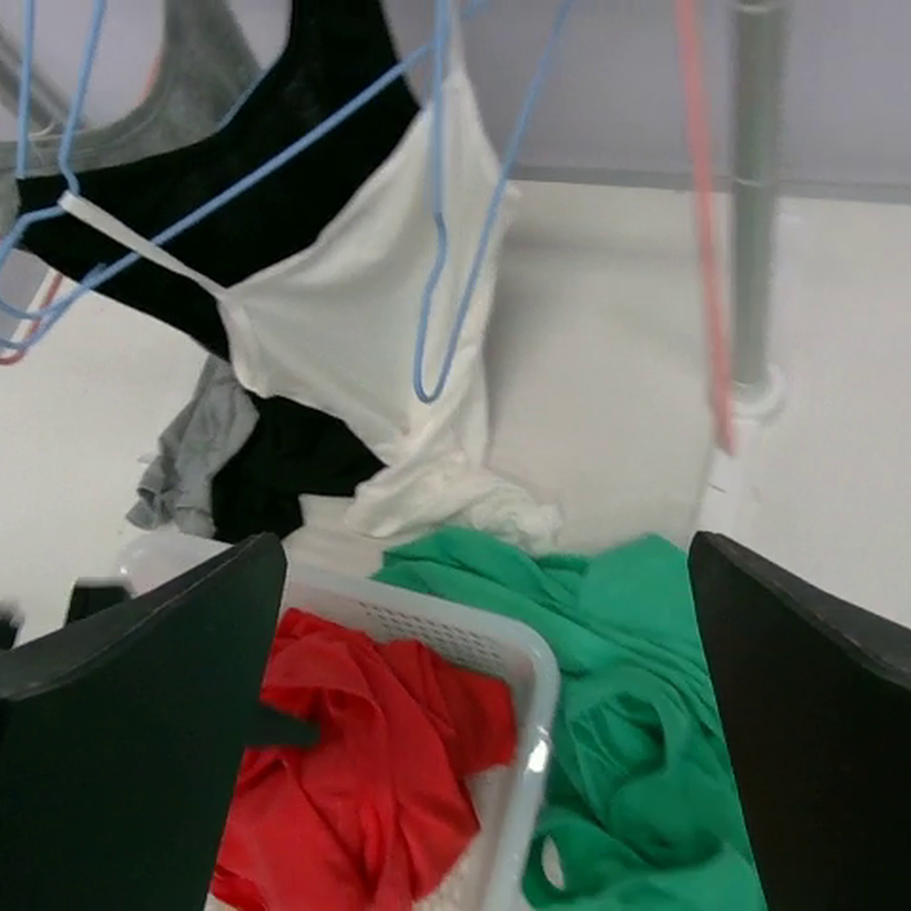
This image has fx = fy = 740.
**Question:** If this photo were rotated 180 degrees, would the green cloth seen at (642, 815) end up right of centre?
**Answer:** No

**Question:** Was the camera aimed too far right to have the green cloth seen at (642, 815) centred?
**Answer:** No

